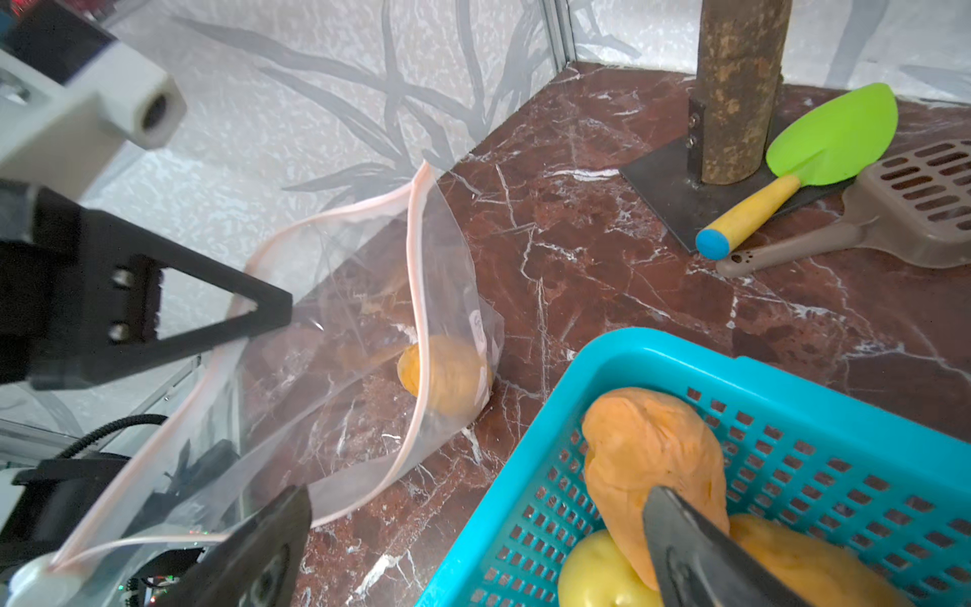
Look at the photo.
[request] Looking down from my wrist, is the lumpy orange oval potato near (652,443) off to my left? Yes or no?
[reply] no
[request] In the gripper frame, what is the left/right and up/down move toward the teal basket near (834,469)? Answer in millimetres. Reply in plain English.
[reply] Move the gripper 147 mm to the right and 30 mm down.
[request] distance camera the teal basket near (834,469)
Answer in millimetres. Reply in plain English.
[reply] The camera is 139 mm from the teal basket.
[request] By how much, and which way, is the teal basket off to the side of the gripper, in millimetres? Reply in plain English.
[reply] Something like 147 mm to the right.
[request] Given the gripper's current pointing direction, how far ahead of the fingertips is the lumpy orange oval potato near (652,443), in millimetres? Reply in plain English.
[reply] Approx. 47 mm.
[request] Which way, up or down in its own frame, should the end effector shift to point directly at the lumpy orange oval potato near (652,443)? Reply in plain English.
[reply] Move the gripper down.
